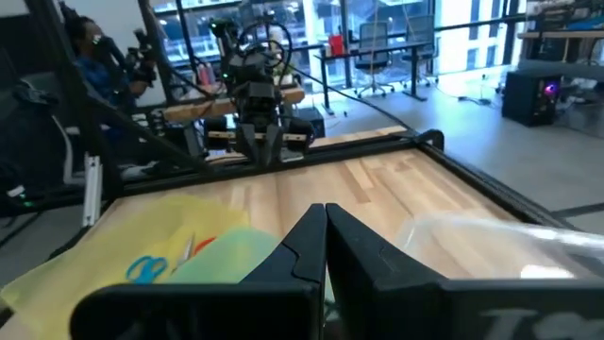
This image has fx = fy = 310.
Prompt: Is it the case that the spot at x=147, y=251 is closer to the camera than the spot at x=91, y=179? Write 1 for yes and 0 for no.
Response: 1

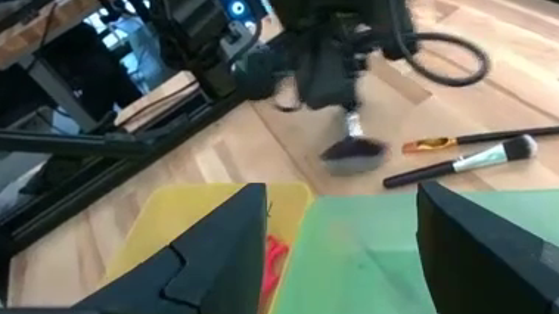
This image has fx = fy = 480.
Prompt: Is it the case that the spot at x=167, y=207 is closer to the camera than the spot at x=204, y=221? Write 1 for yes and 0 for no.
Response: 0

